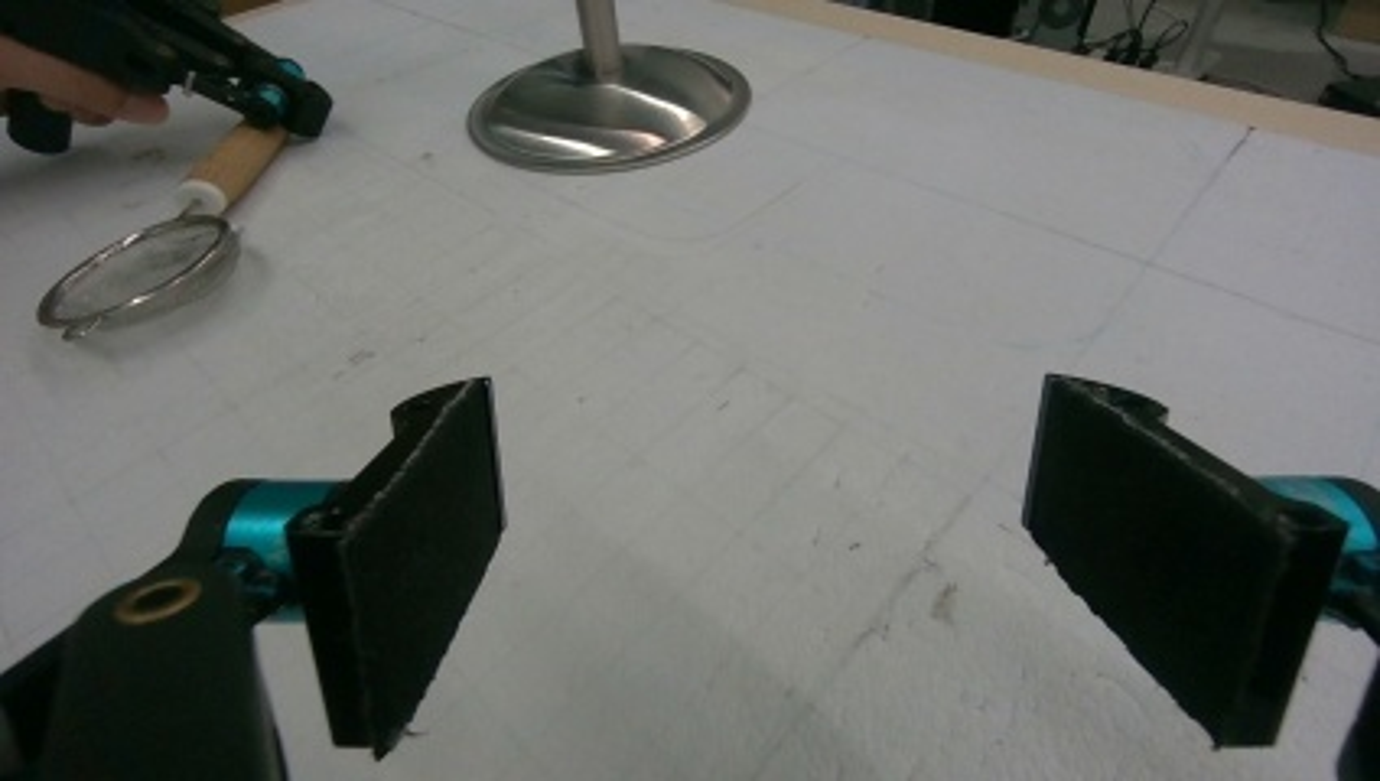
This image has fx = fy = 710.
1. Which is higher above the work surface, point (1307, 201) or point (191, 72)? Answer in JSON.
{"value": "point (191, 72)"}
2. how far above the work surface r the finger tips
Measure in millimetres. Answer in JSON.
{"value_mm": 72}
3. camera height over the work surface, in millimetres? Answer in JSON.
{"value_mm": 158}
